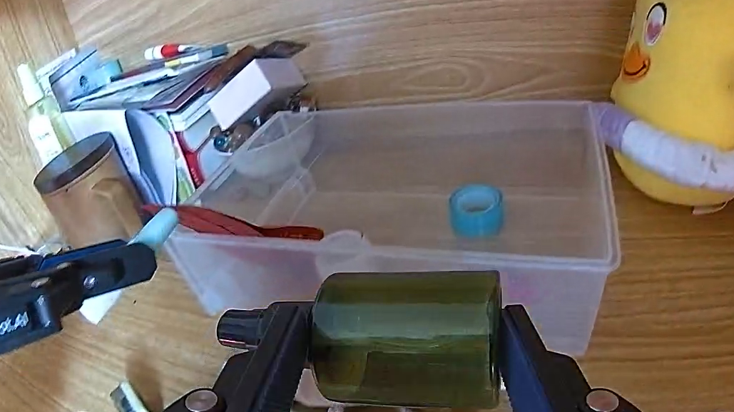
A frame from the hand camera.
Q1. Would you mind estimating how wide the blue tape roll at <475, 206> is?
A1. roughly 37 millimeters

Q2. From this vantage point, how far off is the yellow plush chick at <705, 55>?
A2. Somewhere near 196 millimeters.

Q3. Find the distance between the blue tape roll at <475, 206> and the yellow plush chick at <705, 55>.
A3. Looks like 187 millimeters.

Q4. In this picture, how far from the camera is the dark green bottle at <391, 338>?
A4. 105 millimeters from the camera.

